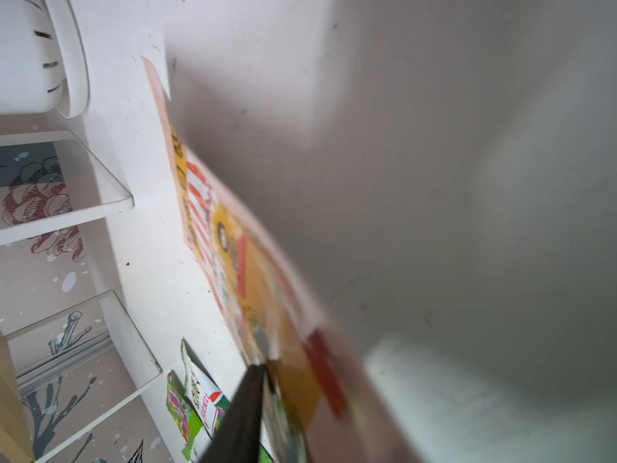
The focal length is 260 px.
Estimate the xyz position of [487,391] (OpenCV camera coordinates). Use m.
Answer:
(0.052, 0.043, 0.081)

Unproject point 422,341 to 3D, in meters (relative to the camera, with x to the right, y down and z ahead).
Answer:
(0.037, 0.034, 0.090)

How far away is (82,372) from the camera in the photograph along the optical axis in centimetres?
73.9

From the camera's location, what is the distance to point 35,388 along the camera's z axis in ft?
2.211

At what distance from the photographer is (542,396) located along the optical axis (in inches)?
2.87

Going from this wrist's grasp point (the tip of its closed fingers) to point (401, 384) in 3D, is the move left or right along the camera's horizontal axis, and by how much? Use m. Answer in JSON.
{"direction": "right", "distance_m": 0.042}

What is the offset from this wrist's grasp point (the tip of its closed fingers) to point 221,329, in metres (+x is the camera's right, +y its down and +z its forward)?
(-0.058, 0.019, 0.096)

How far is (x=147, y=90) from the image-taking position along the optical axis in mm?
147

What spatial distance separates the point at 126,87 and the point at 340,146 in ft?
0.582

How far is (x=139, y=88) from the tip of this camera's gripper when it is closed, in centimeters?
17.8

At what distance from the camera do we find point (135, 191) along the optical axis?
22.4 centimetres

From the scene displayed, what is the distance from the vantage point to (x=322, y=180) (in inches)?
3.50

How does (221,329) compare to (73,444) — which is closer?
(221,329)

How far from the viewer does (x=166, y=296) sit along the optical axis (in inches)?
10.13

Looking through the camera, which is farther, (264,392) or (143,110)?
(143,110)

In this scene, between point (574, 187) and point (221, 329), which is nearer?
point (574, 187)

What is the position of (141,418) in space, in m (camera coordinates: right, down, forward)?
(-0.485, 0.505, 0.714)

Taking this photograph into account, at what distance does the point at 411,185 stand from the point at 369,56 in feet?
0.108

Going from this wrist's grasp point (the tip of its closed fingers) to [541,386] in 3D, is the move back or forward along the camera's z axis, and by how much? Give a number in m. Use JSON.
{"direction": "back", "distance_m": 0.023}

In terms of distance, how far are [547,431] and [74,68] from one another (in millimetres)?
351

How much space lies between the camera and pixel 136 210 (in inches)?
9.36

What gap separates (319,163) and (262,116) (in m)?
0.029

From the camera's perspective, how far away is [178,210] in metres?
0.173

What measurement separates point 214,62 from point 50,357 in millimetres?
1039

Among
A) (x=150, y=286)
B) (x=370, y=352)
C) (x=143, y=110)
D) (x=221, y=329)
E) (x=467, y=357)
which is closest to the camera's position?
(x=467, y=357)

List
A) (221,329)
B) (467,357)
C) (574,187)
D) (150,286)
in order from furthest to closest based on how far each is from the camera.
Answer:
(150,286)
(221,329)
(467,357)
(574,187)

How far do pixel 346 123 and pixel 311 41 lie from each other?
24 millimetres
